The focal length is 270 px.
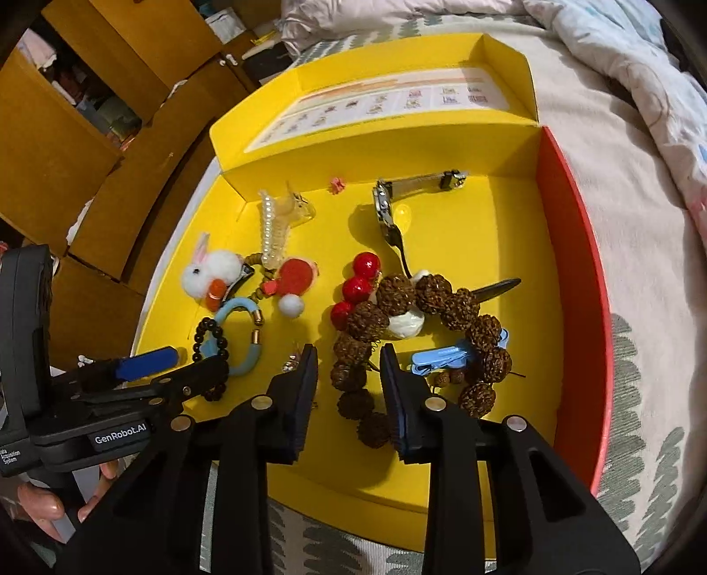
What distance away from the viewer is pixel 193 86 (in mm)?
754

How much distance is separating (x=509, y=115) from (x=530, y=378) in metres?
0.188

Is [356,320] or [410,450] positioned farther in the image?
[356,320]

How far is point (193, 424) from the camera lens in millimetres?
64

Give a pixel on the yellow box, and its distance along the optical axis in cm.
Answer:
[532,394], 11.7 cm

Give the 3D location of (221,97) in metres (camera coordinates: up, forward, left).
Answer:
(0.954, 1.046, 0.656)

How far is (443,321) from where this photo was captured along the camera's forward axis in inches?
4.99

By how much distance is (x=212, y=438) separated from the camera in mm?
64

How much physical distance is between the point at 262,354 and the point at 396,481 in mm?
131

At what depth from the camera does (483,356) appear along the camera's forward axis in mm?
120

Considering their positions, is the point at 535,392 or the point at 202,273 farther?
the point at 202,273

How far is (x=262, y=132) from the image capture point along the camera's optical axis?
304 millimetres

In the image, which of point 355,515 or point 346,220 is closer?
point 355,515

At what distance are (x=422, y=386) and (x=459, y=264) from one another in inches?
4.20

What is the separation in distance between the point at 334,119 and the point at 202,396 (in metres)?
0.290

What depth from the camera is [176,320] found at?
0.235 metres

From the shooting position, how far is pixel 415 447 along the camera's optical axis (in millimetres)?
64

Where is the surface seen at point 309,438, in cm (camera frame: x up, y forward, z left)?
(-9.7, 15.2, 2.5)

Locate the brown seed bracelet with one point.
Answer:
(446,301)
